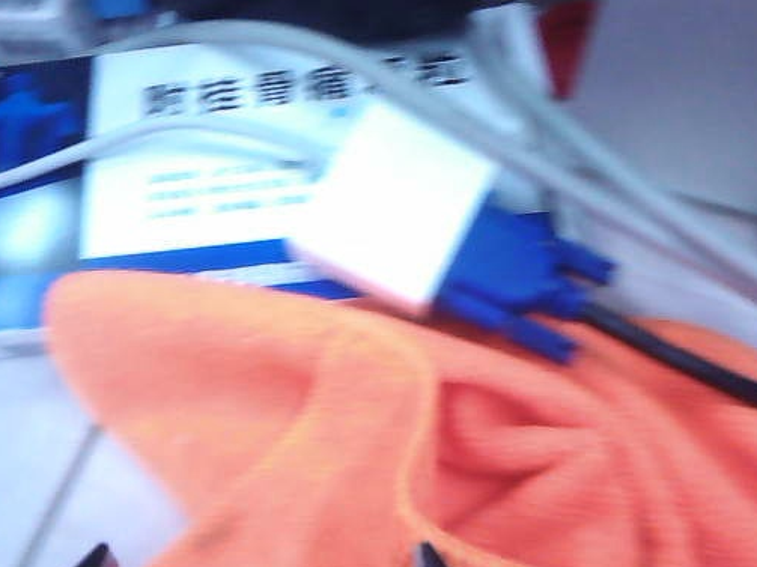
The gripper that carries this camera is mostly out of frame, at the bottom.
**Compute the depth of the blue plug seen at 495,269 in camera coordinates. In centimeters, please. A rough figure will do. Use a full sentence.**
The distance from the camera to the blue plug seen at 495,269 is 17 cm.

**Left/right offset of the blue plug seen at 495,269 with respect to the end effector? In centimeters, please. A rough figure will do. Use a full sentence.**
The sideways correction needed to align the end effector with the blue plug seen at 495,269 is 5 cm to the right.

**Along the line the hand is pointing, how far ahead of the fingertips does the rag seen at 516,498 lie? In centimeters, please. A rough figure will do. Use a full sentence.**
For the fingertips to be even with the rag seen at 516,498, the arm must advance 5 cm.

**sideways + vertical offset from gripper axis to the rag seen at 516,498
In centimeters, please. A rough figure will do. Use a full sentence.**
The alignment correction needed for the rag seen at 516,498 in the end effector's frame is 5 cm to the right and 5 cm down.

